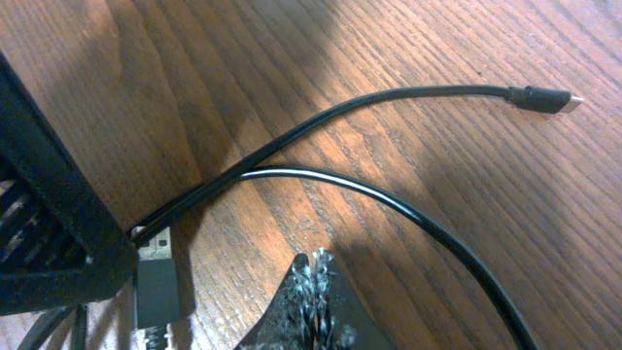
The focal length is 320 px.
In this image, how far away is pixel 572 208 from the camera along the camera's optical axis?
13.0cm

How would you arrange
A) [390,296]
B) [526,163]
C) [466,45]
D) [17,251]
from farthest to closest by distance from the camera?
[466,45], [526,163], [390,296], [17,251]

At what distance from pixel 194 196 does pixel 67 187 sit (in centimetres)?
5.1

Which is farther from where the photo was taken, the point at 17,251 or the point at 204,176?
the point at 204,176

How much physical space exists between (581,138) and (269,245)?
0.15m

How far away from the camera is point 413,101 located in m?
0.14

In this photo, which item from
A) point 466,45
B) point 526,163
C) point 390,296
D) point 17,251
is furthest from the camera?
point 466,45

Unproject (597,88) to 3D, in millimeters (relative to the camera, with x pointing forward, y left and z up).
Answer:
(153, -141, 41)

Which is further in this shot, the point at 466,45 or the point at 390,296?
the point at 466,45

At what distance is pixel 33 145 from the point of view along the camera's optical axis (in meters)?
0.06

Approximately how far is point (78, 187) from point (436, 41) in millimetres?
162

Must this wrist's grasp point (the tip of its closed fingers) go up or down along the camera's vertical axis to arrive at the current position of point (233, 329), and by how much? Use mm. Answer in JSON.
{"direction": "down", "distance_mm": 19}

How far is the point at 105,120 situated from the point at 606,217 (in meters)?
0.21

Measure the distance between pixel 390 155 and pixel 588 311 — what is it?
0.304ft

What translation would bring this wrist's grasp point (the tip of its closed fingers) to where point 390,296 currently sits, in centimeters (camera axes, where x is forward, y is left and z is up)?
(2.0, -3.0, -1.0)

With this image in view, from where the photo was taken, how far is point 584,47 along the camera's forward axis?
162 millimetres

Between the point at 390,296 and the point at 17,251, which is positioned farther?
the point at 390,296

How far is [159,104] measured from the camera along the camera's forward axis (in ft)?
0.45

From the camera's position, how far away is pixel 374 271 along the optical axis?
0.385 ft

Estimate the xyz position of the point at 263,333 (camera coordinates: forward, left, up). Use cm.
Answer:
(5.6, 0.8, -2.9)

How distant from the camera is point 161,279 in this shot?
108 millimetres

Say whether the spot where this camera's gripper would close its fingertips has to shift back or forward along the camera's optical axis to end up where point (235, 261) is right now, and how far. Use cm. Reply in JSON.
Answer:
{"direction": "forward", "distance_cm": 2.2}

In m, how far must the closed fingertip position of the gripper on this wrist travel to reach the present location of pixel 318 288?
0.02

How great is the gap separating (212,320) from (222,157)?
62 mm

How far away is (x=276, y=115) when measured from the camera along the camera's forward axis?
13.9cm

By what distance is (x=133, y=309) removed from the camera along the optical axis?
10.9cm

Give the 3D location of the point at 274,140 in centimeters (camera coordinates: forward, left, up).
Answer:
(13.4, 1.4, 1.4)
